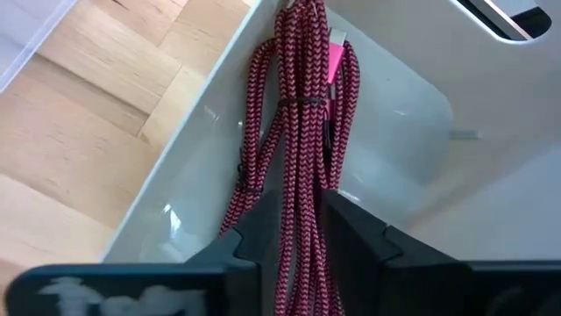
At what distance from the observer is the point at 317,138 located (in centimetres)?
13.9

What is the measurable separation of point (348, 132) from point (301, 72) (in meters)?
0.040

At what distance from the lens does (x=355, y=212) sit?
8.5cm

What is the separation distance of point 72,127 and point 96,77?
0.086 ft

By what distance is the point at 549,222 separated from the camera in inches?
3.96

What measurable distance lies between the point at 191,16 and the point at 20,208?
122mm

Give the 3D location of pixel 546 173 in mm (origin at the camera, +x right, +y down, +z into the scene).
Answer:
(108, 7, 114)

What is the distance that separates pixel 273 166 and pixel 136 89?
0.253ft

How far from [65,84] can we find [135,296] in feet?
0.451

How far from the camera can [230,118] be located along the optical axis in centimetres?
14.7

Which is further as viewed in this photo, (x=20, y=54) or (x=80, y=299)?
(x=20, y=54)

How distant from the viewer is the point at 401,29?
0.139 metres

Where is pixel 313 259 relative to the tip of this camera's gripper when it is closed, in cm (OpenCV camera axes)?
(0.6, 3.2, 3.0)

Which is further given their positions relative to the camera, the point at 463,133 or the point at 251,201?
the point at 463,133

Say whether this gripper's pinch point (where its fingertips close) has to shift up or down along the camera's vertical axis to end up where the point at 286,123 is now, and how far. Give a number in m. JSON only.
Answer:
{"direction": "up", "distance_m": 0.035}

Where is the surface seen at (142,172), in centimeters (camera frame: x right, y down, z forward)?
(-6.8, 0.8, 14.2)

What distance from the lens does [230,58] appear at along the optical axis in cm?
14.3

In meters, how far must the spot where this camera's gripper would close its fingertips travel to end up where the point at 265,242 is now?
0.045

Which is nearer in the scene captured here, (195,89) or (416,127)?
(195,89)

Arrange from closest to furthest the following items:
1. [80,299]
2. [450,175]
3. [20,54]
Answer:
1. [80,299]
2. [20,54]
3. [450,175]

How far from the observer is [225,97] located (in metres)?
0.146

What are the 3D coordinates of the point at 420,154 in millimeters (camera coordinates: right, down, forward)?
(82, -1, 165)

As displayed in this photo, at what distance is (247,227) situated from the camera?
7.4 cm

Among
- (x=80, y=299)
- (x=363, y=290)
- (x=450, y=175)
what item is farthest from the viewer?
(x=450, y=175)

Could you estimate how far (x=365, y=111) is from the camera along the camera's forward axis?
0.164m

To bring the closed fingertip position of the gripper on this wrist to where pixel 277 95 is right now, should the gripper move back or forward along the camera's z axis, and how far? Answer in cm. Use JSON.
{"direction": "forward", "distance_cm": 3.9}

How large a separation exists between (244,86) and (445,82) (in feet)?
0.353
